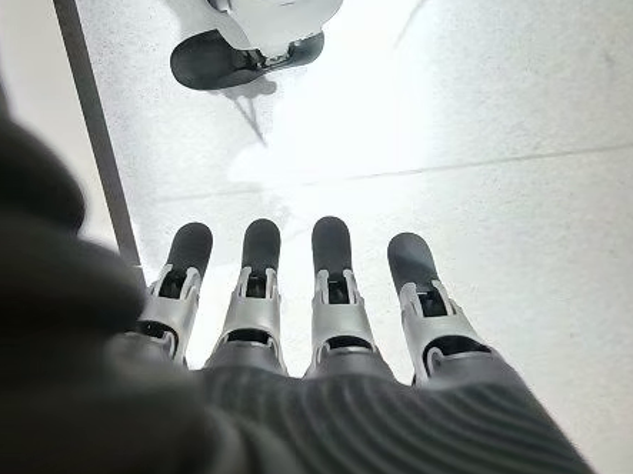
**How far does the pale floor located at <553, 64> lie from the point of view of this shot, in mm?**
528 mm

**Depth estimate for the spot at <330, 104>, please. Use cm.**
53 cm

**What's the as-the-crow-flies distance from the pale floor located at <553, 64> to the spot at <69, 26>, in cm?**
57 cm

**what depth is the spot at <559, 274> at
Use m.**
0.62 m

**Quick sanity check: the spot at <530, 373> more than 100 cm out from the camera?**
no

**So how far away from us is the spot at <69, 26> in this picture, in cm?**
48 cm

